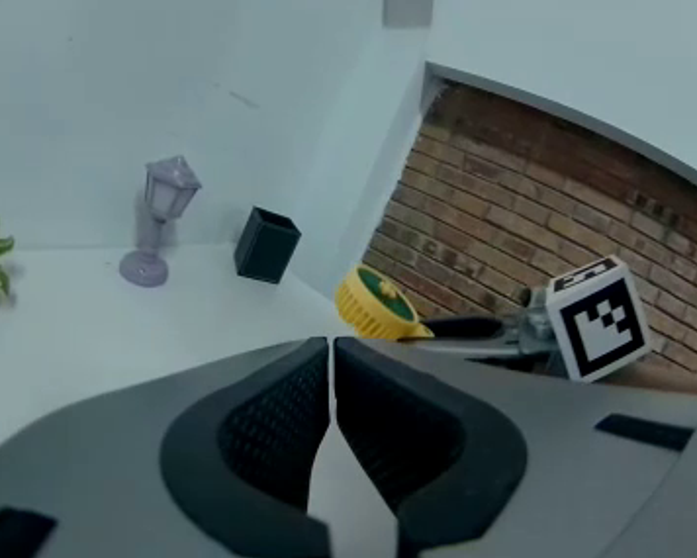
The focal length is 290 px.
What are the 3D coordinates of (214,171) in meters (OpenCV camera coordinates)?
(-0.250, -0.191, 0.486)

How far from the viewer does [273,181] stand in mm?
641

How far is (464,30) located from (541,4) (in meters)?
0.238

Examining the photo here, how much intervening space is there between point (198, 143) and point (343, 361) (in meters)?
0.469

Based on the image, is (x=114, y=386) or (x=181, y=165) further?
(x=181, y=165)

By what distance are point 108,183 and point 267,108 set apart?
1.066ft

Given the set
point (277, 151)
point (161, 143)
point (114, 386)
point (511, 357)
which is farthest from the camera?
point (277, 151)

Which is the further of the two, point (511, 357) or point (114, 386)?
point (114, 386)

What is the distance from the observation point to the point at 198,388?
72 mm

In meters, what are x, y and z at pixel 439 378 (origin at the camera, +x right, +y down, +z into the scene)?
(0.025, 0.028, 0.082)

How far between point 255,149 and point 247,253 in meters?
0.214

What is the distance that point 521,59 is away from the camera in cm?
57.5

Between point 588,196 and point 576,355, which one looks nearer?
point 576,355

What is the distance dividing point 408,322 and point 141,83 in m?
0.431

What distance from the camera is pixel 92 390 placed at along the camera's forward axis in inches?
8.94

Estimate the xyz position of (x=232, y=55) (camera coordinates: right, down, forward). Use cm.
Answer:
(-18.9, -35.1, 36.1)

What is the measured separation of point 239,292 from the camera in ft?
1.653

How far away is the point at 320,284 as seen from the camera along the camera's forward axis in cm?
86.7

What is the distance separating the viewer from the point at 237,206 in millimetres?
593

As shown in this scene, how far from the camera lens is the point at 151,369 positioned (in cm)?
28.8

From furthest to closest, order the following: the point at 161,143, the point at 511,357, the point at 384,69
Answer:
the point at 384,69
the point at 161,143
the point at 511,357

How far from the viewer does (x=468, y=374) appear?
8.3 centimetres

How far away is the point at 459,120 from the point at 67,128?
95.7cm
